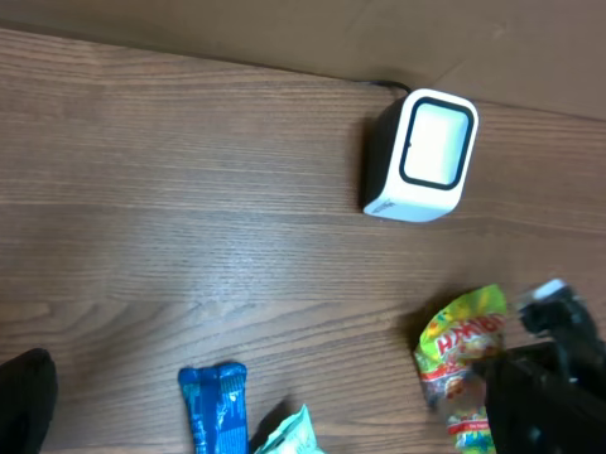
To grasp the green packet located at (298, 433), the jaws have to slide right.
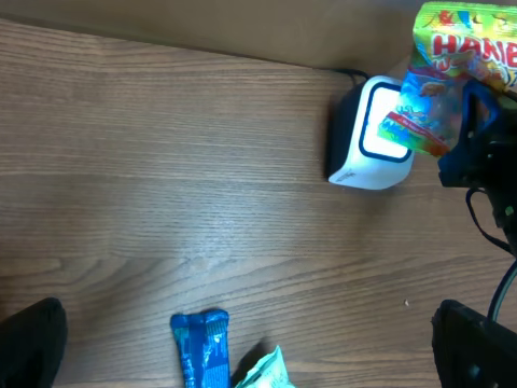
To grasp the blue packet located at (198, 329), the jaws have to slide left.
